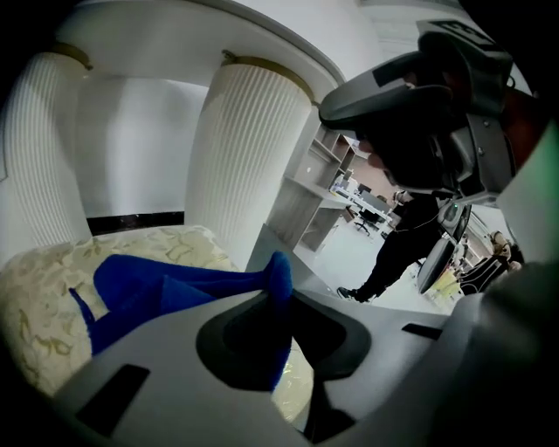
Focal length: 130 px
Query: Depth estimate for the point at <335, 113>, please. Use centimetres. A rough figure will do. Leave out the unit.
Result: 9
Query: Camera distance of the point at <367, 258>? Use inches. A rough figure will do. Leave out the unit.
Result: 81
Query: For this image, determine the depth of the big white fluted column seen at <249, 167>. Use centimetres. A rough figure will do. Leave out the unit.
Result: 28
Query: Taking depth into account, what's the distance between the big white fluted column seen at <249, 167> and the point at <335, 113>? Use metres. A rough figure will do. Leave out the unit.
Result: 0.23
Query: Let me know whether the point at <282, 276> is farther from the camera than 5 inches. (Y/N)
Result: N
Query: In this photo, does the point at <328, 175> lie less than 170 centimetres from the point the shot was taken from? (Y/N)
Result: Y
